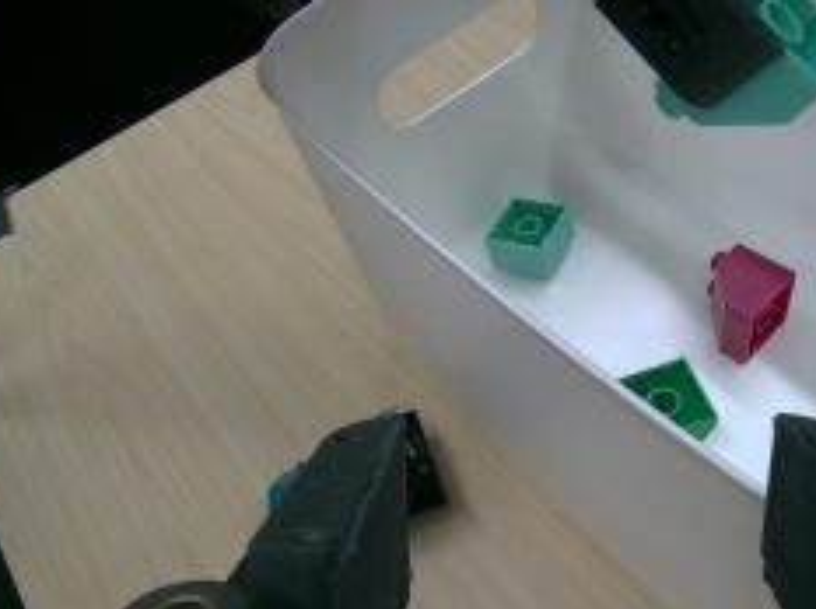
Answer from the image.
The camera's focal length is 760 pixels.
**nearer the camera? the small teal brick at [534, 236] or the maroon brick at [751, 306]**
The maroon brick.

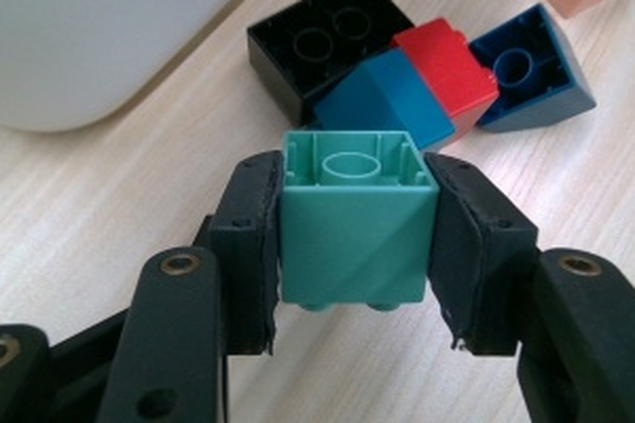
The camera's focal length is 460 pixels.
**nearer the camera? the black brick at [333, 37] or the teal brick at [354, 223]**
The teal brick.

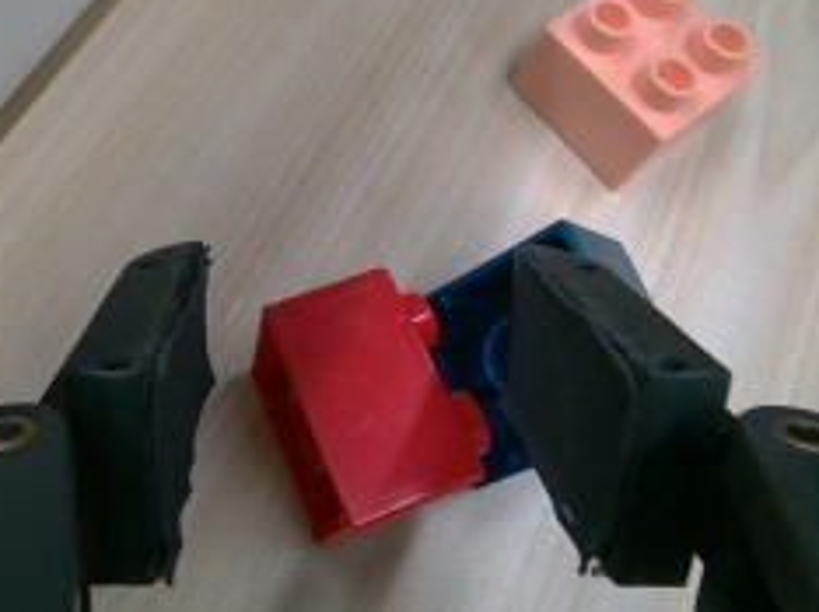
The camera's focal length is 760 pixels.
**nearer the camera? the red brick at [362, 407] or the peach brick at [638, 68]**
The red brick.

